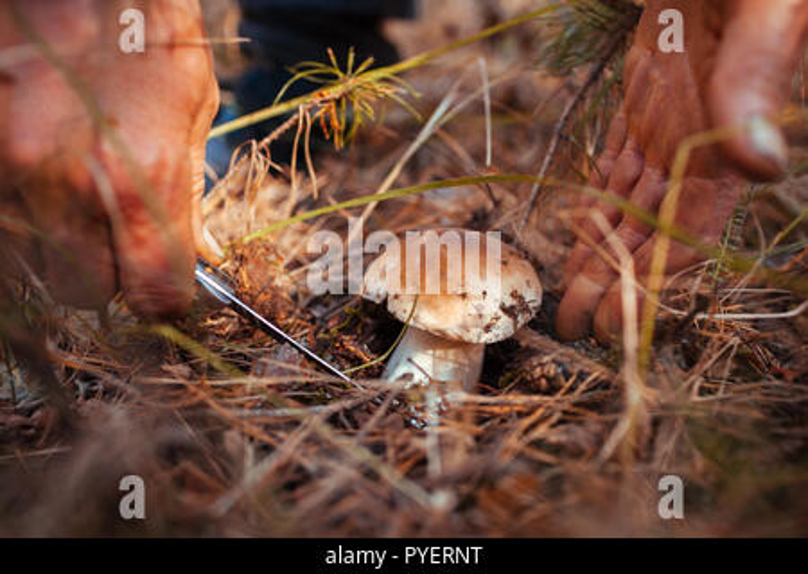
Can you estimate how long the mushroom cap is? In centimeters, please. ~5.9 cm
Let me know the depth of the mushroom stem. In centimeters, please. ~20.7 cm
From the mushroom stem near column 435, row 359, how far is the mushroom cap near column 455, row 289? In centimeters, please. ~3.7 cm
